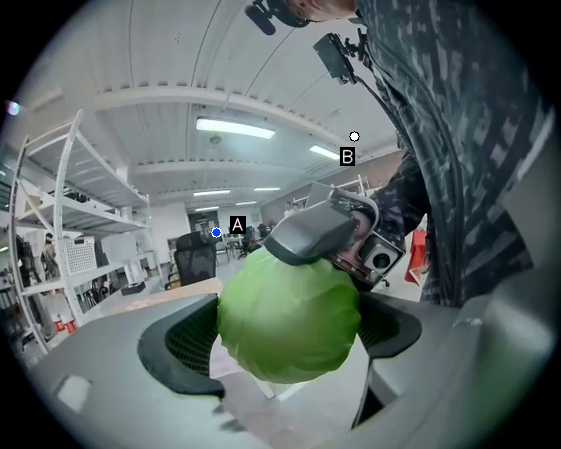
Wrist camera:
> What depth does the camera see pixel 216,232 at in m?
5.14 m
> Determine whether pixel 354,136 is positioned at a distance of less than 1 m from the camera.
no
